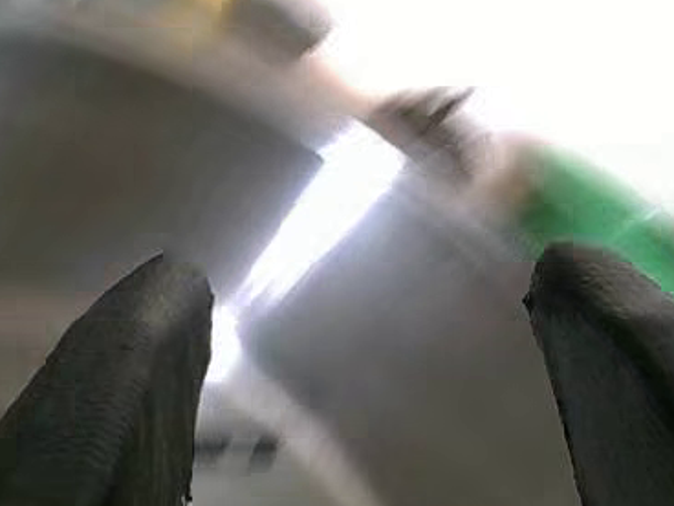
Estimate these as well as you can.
Q1. Order pixel (136, 297) and pixel (383, 239) by distance to the camera: which is closest?
[a] pixel (136, 297)
[b] pixel (383, 239)
A1. a

Q2. Order pixel (565, 253) and pixel (447, 281) by distance to the camera: which is closest?
[a] pixel (565, 253)
[b] pixel (447, 281)
A2. a

Q3. Order pixel (293, 50) and pixel (270, 385) by distance to the camera: which is closest?
[a] pixel (270, 385)
[b] pixel (293, 50)
A3. a

Q4. Taking depth into account, what's the distance between pixel (270, 385) and pixel (383, 239)?
[a] 1.0 inches
[b] 2.5 inches
[c] 1.6 inches
[d] 3.9 inches
A4. d

